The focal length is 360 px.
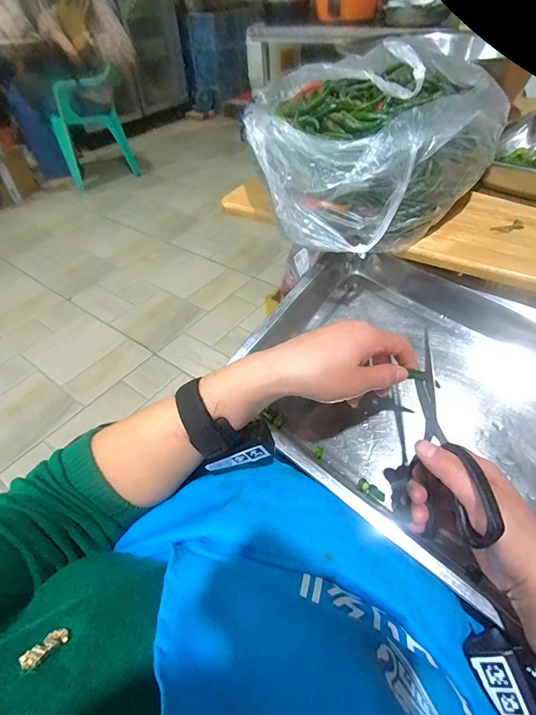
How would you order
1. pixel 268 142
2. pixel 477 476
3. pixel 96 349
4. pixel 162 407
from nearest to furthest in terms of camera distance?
pixel 477 476 → pixel 162 407 → pixel 268 142 → pixel 96 349

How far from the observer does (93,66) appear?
1922 mm

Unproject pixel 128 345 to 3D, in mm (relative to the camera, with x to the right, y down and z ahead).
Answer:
(-525, -44, 1362)

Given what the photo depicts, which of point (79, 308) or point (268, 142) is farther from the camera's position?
point (79, 308)

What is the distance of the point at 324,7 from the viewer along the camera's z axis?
1824 millimetres

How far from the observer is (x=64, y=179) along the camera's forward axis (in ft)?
7.499

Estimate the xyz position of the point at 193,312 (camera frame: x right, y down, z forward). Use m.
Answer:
(-0.298, -0.182, 1.454)

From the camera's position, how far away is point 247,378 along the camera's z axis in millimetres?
287

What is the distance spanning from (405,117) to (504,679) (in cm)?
46.9

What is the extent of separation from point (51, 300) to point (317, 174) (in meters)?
1.530

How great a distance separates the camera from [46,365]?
1305 millimetres

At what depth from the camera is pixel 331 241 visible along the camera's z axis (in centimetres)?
40.5

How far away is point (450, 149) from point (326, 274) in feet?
0.643

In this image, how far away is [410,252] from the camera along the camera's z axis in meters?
0.427

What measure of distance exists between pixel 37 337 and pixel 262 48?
1948 millimetres

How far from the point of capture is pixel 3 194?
2.155 metres

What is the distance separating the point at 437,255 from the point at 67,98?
2.403 m

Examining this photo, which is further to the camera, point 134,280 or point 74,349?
point 134,280

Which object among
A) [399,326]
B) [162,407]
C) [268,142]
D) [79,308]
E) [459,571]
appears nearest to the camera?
[162,407]

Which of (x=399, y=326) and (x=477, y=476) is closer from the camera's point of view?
(x=477, y=476)

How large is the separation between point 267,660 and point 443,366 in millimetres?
367

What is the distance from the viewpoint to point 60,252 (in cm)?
179.9

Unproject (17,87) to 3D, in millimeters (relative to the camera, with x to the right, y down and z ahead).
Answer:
(-1367, -1476, 1979)
